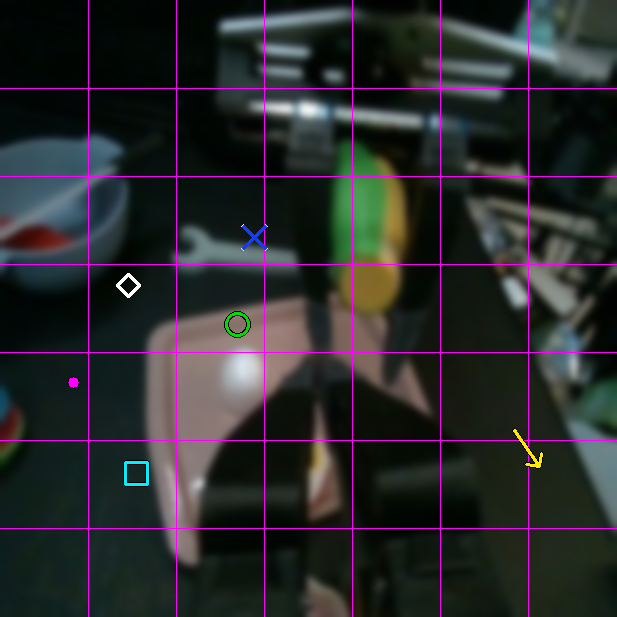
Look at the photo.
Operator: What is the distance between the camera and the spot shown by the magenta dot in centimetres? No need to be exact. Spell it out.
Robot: twenty-nine centimetres
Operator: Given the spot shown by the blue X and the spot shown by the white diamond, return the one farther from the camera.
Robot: the spot shown by the blue X
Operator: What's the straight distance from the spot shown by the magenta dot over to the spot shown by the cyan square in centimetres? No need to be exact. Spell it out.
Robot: eight centimetres
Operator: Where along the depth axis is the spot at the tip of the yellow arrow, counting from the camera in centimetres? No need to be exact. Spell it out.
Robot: thirty-six centimetres
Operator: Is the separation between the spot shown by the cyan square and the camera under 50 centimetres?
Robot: yep
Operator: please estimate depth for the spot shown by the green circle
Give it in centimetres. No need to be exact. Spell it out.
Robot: thirty-five centimetres
